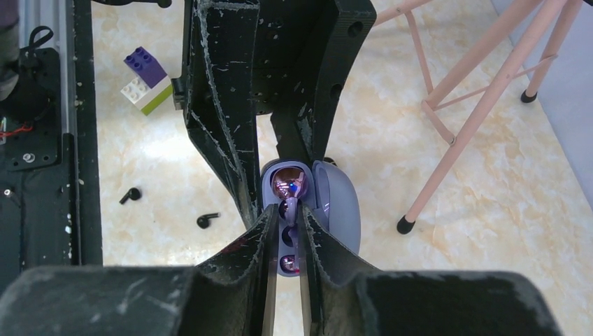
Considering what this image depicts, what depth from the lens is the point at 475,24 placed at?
20.90 inches

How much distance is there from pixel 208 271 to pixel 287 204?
0.077m

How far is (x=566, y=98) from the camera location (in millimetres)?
455

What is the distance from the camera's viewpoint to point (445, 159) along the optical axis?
33.6 centimetres

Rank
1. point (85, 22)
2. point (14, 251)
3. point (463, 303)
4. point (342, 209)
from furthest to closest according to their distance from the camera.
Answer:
1. point (85, 22)
2. point (14, 251)
3. point (342, 209)
4. point (463, 303)

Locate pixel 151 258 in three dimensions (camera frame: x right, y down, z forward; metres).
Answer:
(-0.197, 0.120, 0.406)

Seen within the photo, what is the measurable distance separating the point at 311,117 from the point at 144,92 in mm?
364

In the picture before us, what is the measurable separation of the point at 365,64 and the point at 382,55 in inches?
1.36

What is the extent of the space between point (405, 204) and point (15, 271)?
53.2 cm

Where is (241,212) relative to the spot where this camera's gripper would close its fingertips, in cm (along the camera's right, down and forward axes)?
(-2.8, 0.4, 2.5)

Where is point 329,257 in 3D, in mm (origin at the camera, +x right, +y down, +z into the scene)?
(9, 24, 84)

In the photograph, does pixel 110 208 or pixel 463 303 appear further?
pixel 110 208

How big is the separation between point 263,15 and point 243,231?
334 millimetres

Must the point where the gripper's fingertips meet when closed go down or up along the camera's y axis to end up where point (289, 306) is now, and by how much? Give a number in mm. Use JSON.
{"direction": "down", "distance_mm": 159}

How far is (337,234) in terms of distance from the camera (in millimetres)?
143

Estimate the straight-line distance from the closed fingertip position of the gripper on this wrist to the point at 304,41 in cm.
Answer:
8.5

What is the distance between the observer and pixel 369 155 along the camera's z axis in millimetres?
458

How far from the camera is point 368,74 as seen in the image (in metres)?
0.497

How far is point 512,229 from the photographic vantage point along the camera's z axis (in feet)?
1.428

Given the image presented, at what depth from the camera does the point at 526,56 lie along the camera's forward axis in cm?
25.2

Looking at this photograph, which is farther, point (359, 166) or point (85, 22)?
point (85, 22)

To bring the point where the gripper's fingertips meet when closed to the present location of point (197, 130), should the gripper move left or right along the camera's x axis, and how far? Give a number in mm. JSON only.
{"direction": "left", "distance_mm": 55}

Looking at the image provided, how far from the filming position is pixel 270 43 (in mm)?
145

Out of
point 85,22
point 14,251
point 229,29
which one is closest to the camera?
point 229,29

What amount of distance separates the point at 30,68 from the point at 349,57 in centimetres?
54.6

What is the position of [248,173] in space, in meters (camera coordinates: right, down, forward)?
(-0.024, 0.002, 0.152)

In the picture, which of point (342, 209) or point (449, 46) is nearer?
point (342, 209)
